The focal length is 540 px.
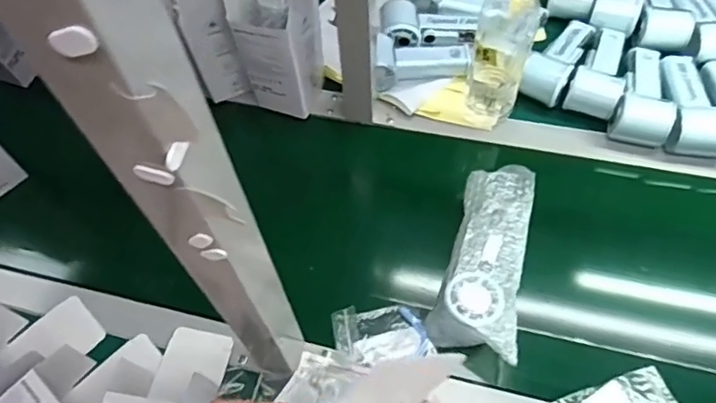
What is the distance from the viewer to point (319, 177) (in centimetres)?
91.7

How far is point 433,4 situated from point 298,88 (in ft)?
0.77

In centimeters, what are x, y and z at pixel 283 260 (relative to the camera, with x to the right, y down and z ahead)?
(-13.3, 10.3, 95.5)

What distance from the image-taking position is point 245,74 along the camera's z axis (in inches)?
27.13

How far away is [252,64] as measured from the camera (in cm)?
66.0

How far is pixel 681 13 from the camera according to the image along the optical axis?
2.383 ft

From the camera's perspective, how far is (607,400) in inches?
21.28

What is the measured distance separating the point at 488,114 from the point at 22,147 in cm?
63.1

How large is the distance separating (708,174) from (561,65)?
0.22m

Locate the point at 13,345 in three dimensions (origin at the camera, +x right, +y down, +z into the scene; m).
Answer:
(-0.379, 0.158, 0.582)

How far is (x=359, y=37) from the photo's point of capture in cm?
59.8

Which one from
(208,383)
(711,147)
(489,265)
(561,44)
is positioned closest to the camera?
(208,383)

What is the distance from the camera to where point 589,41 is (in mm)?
750

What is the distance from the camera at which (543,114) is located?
28.40 inches

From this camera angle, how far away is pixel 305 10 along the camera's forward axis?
2.007ft

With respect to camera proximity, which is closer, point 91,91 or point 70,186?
point 91,91

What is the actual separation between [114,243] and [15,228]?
0.543 ft

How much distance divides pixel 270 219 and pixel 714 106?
0.64 meters

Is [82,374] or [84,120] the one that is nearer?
[84,120]

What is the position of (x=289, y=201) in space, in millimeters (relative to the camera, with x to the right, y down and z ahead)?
(-118, 0, 918)

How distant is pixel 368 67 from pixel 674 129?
0.37 metres

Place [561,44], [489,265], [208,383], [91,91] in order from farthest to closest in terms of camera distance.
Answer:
[561,44], [489,265], [208,383], [91,91]

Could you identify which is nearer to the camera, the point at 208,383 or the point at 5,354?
the point at 208,383
